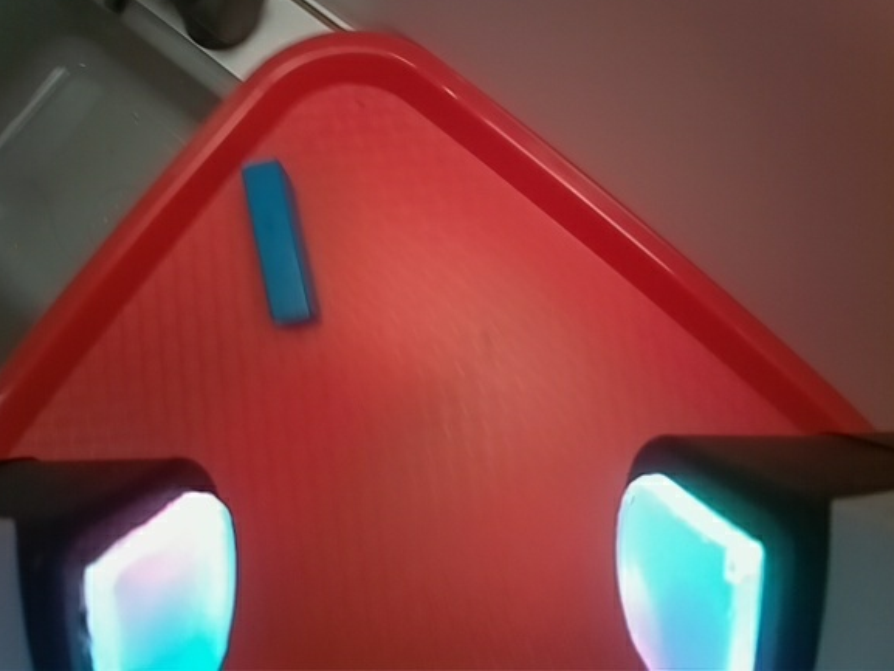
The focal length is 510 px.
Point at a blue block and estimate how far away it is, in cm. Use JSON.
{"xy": [267, 183], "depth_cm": 23.2}
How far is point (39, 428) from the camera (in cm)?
22.3
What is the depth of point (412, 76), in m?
0.247
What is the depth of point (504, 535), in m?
0.239
